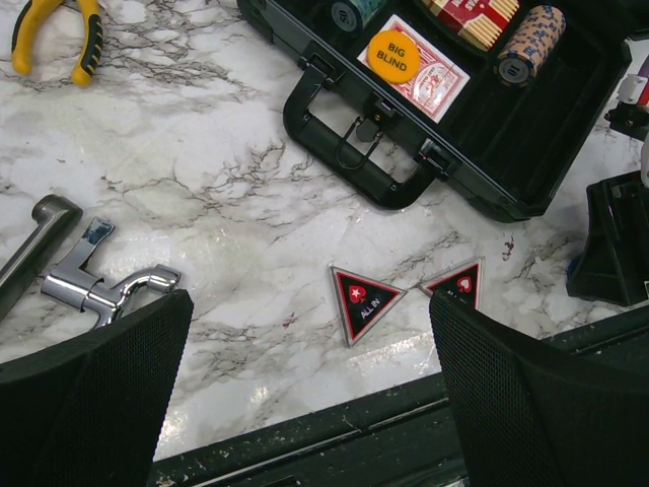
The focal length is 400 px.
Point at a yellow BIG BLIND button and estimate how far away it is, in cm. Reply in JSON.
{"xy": [392, 53], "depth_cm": 34.5}
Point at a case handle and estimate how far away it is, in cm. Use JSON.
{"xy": [392, 195], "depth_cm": 34.0}
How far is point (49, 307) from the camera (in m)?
0.291
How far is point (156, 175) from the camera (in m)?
0.320
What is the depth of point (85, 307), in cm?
27.8
